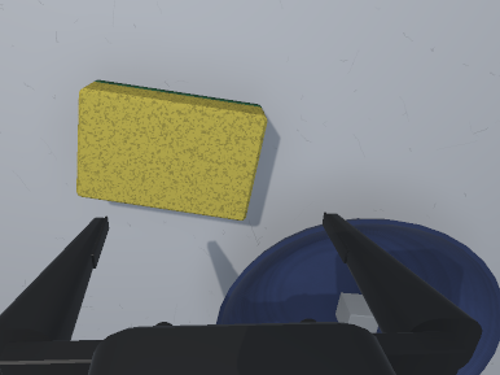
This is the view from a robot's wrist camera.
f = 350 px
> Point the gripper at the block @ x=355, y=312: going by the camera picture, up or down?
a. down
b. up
a. down
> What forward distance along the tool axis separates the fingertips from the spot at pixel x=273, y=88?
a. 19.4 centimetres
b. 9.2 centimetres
b. 9.2 centimetres
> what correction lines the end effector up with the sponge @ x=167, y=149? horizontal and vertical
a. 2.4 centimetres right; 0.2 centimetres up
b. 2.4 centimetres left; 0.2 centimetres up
b. 2.4 centimetres left; 0.2 centimetres up
